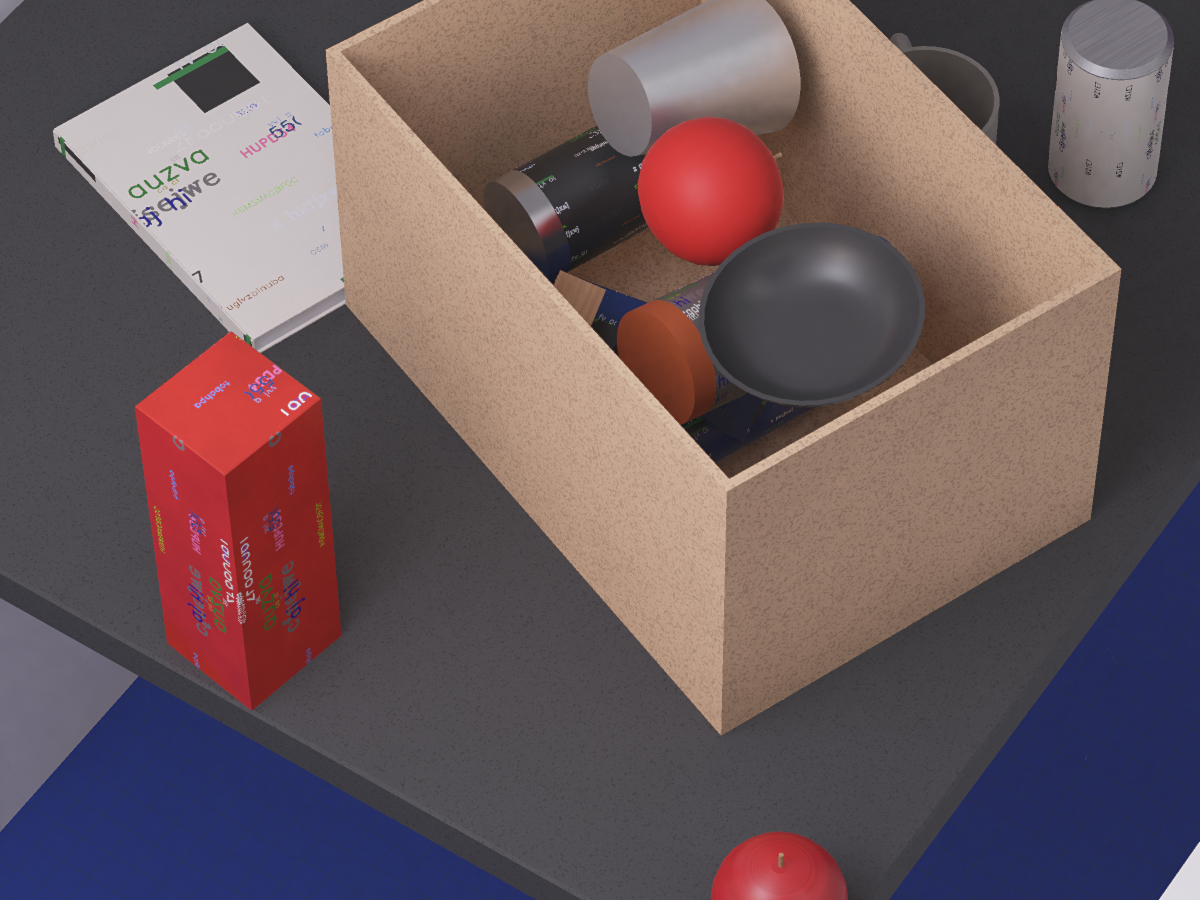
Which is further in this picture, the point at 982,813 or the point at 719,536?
the point at 982,813

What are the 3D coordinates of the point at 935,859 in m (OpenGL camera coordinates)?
(0.251, -0.306, -3.493)

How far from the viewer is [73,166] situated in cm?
284.2

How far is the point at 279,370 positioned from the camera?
2466mm

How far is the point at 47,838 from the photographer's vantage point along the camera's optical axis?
11.519ft

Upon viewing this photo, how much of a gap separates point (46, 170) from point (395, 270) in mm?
284

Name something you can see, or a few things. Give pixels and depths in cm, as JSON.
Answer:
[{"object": "bowl", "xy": [811, 314], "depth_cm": 255.4}, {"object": "cup", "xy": [697, 75], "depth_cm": 262.6}]

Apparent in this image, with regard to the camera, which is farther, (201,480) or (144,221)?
(144,221)

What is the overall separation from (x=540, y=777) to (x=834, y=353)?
0.927 ft

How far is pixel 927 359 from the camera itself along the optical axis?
8.987 ft

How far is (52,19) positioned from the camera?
9.573ft

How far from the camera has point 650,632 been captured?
8.519ft

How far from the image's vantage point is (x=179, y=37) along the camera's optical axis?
9.539 ft

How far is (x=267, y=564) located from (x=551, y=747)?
0.19 meters

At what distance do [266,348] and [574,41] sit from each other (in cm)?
25.6

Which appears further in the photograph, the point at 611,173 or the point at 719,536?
the point at 611,173

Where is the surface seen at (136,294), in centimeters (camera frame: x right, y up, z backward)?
(-27.5, 9.2, -277.8)

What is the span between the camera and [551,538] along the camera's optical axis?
104.76 inches
